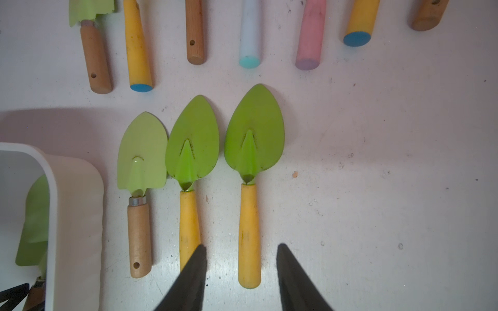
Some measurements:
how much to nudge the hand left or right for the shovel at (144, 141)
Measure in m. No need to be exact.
left 0.13 meters
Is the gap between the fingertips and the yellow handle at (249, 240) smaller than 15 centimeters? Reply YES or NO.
YES
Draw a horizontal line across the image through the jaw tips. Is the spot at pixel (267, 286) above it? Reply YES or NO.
NO
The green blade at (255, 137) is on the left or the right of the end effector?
right
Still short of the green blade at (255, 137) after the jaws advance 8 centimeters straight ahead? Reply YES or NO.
YES
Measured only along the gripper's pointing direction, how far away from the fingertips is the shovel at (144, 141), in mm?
144 millimeters
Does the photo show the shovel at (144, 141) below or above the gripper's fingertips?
above
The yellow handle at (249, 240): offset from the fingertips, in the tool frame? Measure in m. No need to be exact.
right 0.01 meters, down 0.07 meters, forward 0.06 meters
